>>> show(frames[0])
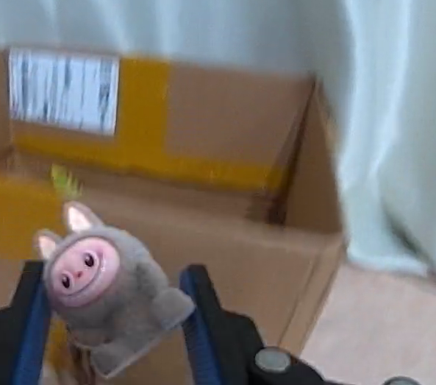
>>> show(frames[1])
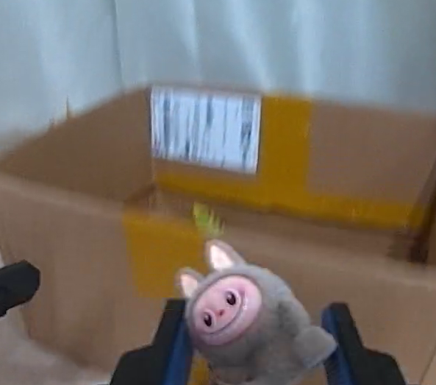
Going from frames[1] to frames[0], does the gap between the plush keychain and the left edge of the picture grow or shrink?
Shrink.
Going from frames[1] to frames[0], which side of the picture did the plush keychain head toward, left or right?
Left.
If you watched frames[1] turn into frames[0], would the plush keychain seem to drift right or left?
Left.
